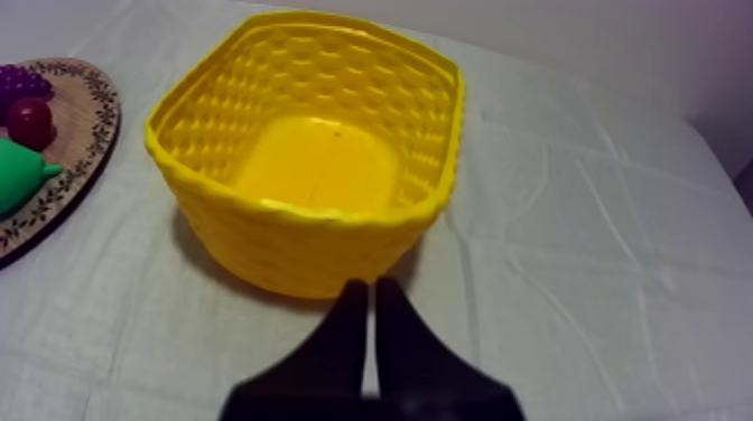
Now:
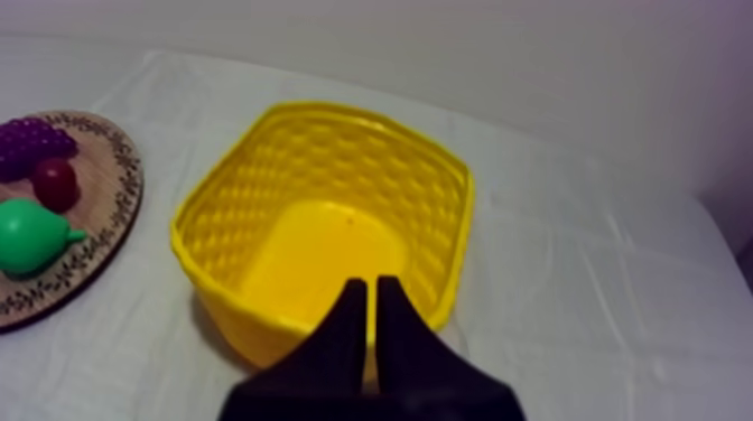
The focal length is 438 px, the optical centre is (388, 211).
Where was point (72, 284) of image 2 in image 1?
[47, 218]
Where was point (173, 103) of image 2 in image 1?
[150, 41]
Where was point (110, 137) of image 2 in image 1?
[86, 76]
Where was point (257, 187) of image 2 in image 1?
[237, 99]
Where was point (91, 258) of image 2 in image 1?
[67, 189]
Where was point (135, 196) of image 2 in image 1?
[112, 126]
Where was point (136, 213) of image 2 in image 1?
[113, 142]
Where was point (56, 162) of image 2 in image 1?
[30, 101]
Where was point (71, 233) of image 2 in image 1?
[46, 167]
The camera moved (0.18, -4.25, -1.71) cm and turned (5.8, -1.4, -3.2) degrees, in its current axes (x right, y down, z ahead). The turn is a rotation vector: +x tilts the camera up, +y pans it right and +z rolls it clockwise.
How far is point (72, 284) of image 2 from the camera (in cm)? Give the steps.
Match in image 1: (47, 218)
Lens distortion: too large to triangulate
Estimated depth ≈ 27.9 cm
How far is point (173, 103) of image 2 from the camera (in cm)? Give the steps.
Match in image 1: (150, 41)
Lens distortion: too large to triangulate
Estimated depth ≈ 49.4 cm
